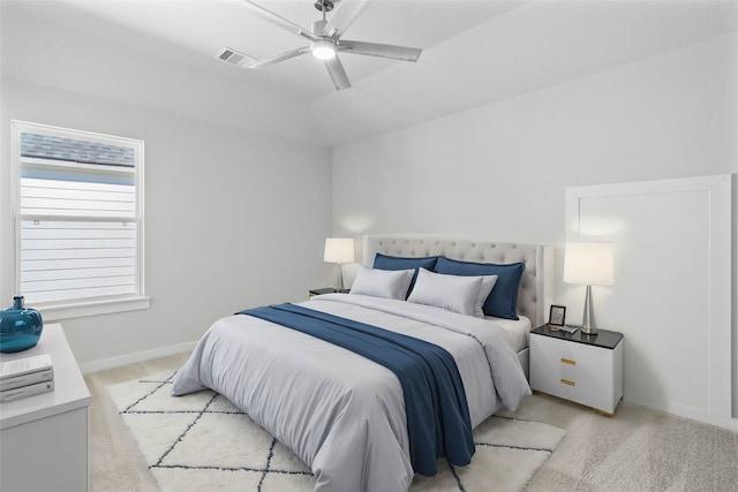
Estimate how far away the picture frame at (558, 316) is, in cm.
302.1
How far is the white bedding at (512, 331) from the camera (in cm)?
293.0
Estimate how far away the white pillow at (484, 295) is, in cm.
304.9
